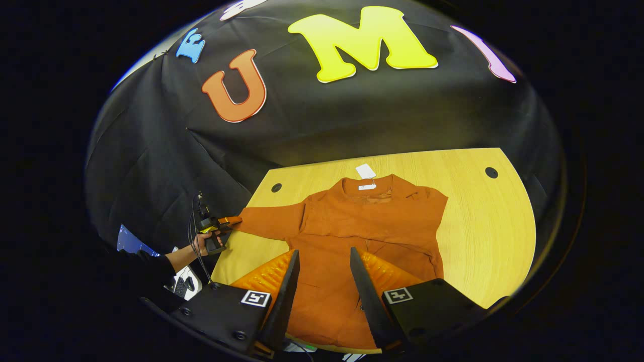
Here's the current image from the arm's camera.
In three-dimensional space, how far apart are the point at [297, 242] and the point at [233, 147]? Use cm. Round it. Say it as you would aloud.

Fifty-nine centimetres.

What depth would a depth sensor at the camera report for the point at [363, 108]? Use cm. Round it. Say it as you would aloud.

Forty-four centimetres.

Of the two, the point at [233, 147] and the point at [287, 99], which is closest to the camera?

The point at [287, 99].

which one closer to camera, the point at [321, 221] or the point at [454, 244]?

The point at [454, 244].

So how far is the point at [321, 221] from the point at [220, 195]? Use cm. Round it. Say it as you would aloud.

Seventy centimetres.

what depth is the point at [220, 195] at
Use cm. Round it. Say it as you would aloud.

Eighty-two centimetres.

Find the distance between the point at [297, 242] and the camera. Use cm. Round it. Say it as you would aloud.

Forty-six centimetres.

